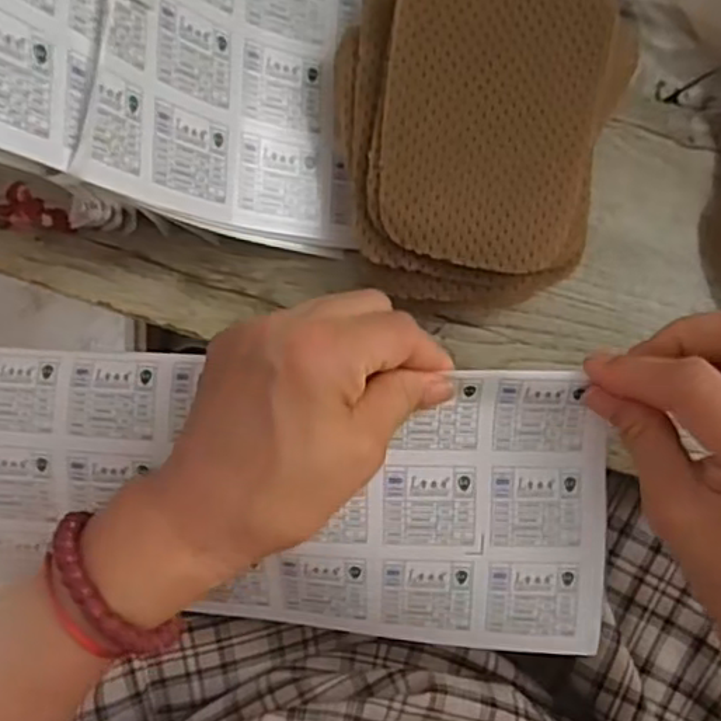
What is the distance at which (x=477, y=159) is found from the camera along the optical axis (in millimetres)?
366

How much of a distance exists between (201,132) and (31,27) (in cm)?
8.7

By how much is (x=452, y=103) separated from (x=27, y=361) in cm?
21.6

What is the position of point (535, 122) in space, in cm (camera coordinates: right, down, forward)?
(7.9, -10.2, 36.9)

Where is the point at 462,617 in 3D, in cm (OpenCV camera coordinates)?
(4.4, 11.2, 33.0)

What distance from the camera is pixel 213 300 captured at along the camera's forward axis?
1.295ft

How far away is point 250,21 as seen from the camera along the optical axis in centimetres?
38.1

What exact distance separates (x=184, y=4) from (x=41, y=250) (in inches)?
5.20

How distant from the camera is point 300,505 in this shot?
10.40 inches

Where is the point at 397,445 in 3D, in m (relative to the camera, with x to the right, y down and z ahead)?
(0.016, 0.037, 0.327)

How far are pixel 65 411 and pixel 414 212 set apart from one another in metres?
0.172

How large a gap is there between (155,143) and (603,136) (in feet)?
0.699

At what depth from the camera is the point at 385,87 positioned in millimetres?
367

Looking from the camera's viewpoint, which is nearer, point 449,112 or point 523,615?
point 523,615

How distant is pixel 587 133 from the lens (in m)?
0.368

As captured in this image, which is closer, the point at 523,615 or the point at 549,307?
the point at 523,615

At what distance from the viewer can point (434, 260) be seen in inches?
14.30

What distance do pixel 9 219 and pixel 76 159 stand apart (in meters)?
0.119

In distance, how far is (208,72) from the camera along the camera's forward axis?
14.35 inches

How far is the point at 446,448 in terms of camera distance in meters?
0.329
